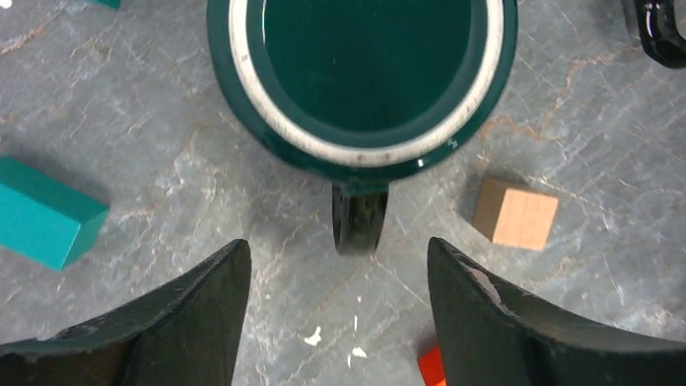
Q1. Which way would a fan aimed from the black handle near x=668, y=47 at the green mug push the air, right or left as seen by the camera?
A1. Left

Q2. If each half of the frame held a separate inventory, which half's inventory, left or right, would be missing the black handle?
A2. Left

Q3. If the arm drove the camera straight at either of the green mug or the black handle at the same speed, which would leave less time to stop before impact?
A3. The green mug

